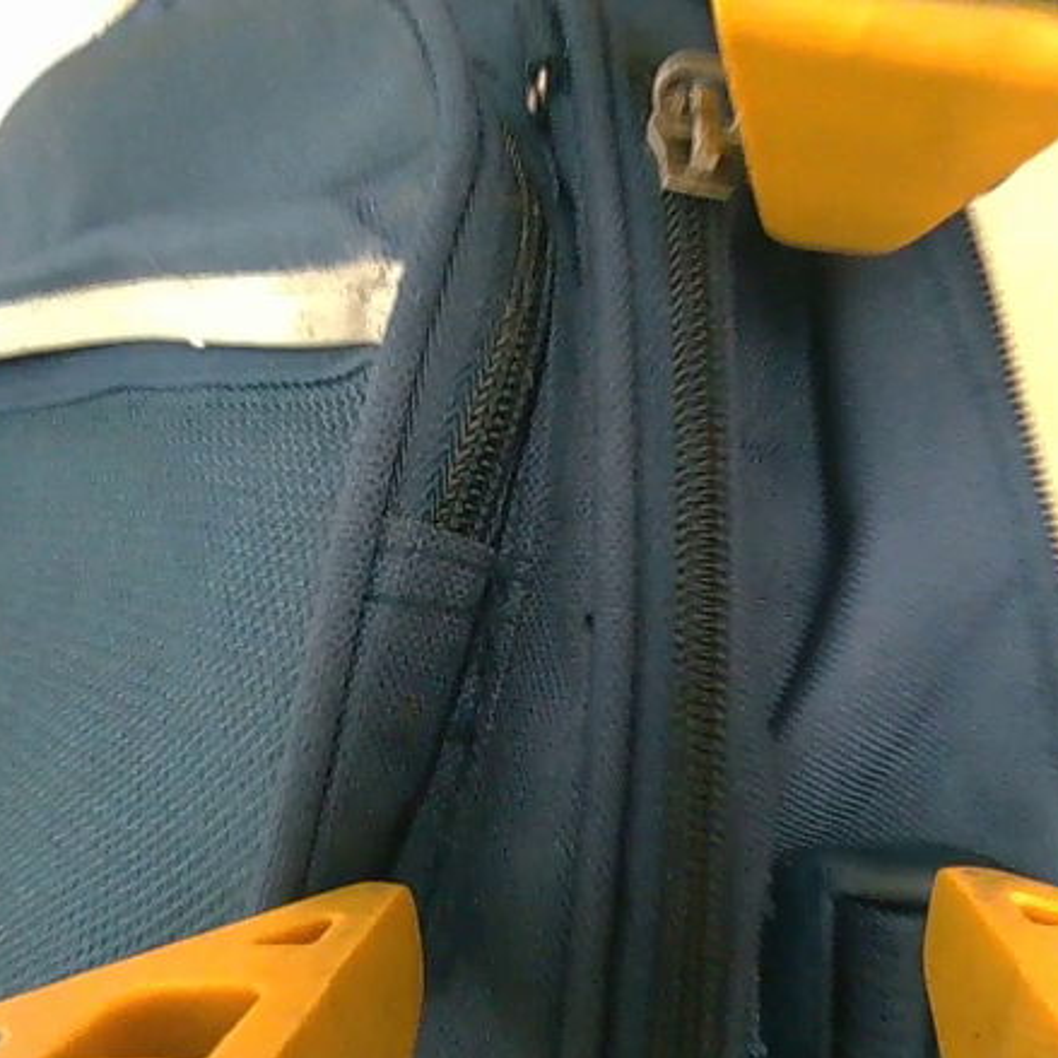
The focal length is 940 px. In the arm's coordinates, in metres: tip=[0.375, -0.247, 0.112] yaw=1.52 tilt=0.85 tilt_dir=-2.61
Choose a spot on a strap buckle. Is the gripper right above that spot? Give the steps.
Strap buckle: pixel (861, 967)
Going straight down, the gripper lands at: (694, 909)
Error right in the image ≈ 0.010 m
Error up in the image ≈ -0.007 m
Image right, in the arm's axes = (cos(yaw), sin(yaw)) = (cos(1.52), sin(1.52)) = (0.051, 0.999)
Image up, in the arm's axes = (-sin(yaw), cos(yaw)) = (-0.999, 0.051)
Move = error right × image right + error up × image up = 0.010 × (0.051, 0.999) + (-0.007) × (-0.999, 0.051) = (0.008, 0.010) m
Target = tip + move = (0.375, -0.247) + (0.008, 0.010) = (0.383, -0.237) m
Distance to move = √(0.008² + 0.010²) = 0.013 m
Lined up (within 0.02 m)? 0.013 < 0.02, so yes
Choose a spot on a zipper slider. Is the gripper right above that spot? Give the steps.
Zipper slider: pixel (690, 126)
Going straight down, the gripper lands at: (694, 909)
Error right in the image ≈ 0.008 m
Error up in the image ≈ 0.083 m
Image right, in the arm's axes = (cos(yaw), sin(yaw)) = (cos(1.52), sin(1.52)) = (0.051, 0.999)
Image up, in the arm's axes = (-sin(yaw), cos(yaw)) = (-0.999, 0.051)
Move = error right × image right + error up × image up = 0.008 × (0.051, 0.999) + 0.083 × (-0.999, 0.051) = (-0.083, 0.012) m
Target = tip + move = (0.375, -0.247) + (-0.083, 0.012) = (0.292, -0.235) m
Distance to move = √((-0.083)² + 0.012²) = 0.084 m
Lined up (within 0.02 m)? 0.084 ≥ 0.02, so no
